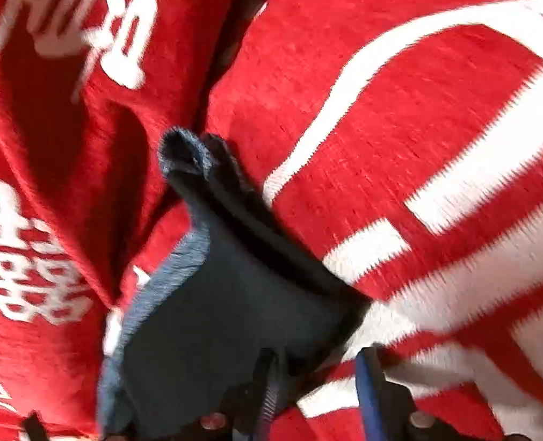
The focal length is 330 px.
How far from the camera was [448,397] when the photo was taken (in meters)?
0.089

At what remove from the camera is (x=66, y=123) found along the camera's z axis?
0.687 ft

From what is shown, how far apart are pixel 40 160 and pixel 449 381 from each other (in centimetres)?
28.9

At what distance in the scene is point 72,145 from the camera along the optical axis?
8.68 inches

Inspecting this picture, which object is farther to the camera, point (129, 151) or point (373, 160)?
point (129, 151)

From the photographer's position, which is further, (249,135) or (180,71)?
(180,71)

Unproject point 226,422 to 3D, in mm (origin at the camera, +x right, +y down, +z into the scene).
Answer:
(-14, 54, 77)

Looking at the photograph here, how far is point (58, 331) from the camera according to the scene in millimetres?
361

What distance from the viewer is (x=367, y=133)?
106 millimetres

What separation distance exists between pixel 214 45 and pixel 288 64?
9.9 centimetres

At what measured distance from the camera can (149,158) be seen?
257 mm

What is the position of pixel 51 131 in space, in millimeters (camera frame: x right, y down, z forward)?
(-168, -74, 205)

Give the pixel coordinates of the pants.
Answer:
(225,306)

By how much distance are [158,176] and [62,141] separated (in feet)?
0.295

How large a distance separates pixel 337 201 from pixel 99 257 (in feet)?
0.907

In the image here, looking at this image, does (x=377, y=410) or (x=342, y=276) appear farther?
(x=342, y=276)

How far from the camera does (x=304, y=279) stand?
0.136 meters

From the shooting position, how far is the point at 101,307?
0.400m
